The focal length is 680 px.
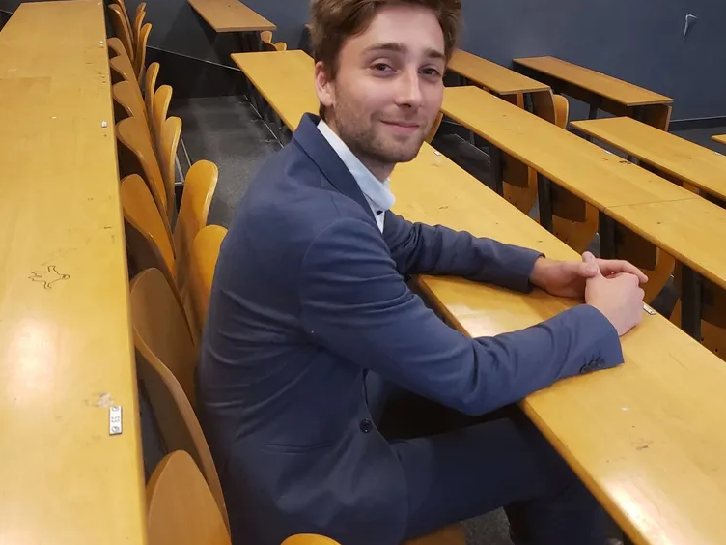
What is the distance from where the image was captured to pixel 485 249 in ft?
4.30

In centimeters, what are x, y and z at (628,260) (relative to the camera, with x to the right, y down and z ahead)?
(91, -4, 242)

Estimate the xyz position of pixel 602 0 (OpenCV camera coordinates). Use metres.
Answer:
(1.78, -2.03, 5.22)

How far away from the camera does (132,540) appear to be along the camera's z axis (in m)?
0.65

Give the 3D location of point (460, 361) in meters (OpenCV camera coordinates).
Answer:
(0.13, 0.12, 0.95)

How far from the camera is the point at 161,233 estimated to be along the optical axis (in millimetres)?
1596

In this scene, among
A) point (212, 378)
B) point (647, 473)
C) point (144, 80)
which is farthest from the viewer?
point (144, 80)

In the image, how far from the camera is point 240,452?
39.8 inches

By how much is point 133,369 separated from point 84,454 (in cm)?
16

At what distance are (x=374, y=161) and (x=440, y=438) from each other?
0.48m

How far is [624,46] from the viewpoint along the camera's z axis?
5.41 metres

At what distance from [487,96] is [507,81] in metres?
0.84

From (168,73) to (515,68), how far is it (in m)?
2.58

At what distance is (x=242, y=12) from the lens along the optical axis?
13.2ft

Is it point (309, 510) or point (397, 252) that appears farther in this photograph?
point (397, 252)

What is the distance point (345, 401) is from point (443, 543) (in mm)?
287

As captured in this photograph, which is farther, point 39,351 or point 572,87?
point 572,87

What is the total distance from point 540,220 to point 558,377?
1969mm

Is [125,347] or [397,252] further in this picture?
[397,252]

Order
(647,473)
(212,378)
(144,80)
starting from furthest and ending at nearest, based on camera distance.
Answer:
(144,80) → (212,378) → (647,473)

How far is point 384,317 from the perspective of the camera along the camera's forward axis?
92 cm

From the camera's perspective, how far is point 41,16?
3.23 metres

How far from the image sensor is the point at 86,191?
4.62 ft
